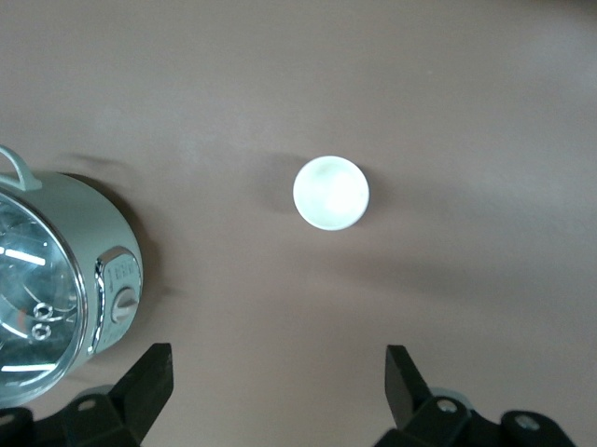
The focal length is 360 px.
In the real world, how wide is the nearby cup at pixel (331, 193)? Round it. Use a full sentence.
The real width of the nearby cup at pixel (331, 193) is roughly 8 cm.
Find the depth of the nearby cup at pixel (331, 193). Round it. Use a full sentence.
The z-distance from the camera to the nearby cup at pixel (331, 193) is 39 cm.
